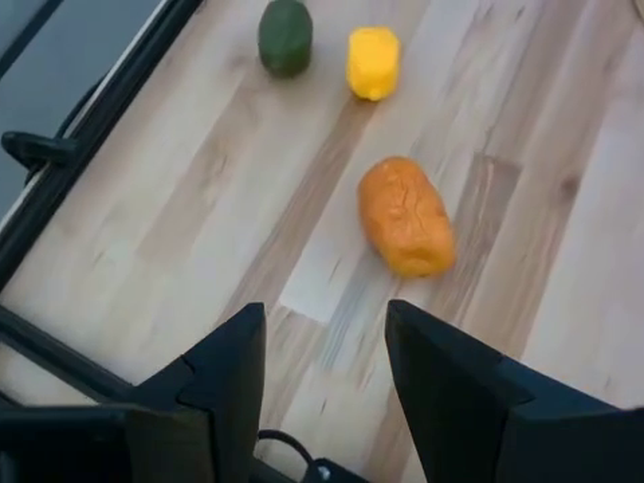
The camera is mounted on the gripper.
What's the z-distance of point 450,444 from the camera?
7.6cm or so.
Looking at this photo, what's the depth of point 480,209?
It's 35.7cm away.
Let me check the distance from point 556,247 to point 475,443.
Somewhere around 31.6cm.
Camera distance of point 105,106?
Somewhere near 40.4cm.
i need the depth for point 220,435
That's 6.2cm.
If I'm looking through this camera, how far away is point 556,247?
The depth is 34.3cm.
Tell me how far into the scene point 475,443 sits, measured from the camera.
Close to 6.8cm.
